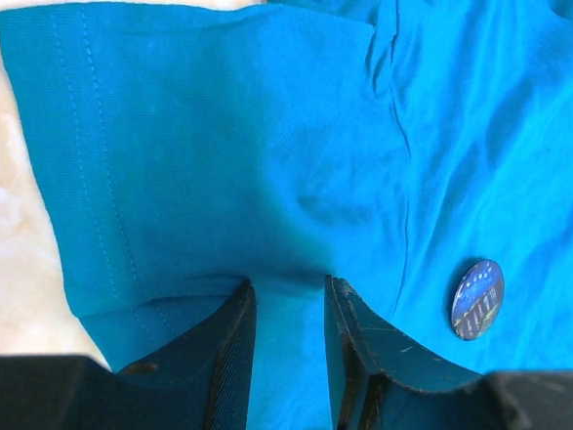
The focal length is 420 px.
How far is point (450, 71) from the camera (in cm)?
19.1
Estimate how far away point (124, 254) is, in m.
0.133
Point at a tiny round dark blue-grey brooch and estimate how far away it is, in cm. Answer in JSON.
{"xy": [477, 298], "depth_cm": 22.3}
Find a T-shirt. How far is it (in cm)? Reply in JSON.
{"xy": [374, 142], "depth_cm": 17.3}
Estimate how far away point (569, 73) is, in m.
0.231
